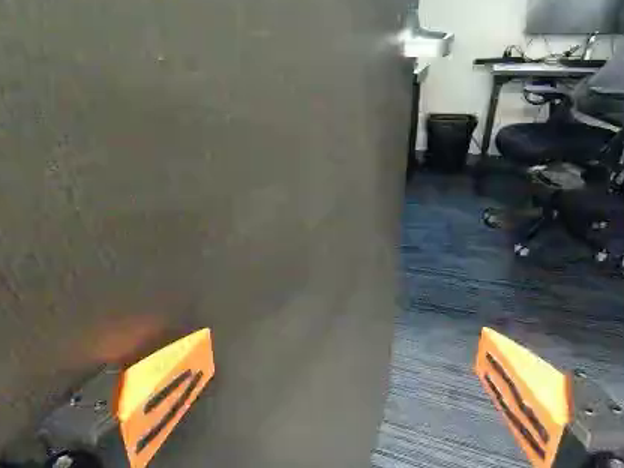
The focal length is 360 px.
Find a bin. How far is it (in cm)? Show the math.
Pixel: (450, 143)
Edge pixels: (427, 142), (470, 144)
Size in pixels = √((470 − 427)² + (144 − 142)²) = 43 px
Physical size ≈ 32.4 cm
Distance from the camera = focal length × physical size / size in pixels = 360 × 32.4 / 43 = 271.3 cm
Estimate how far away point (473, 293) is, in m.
1.56
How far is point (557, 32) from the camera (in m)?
2.20
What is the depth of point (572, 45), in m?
2.30
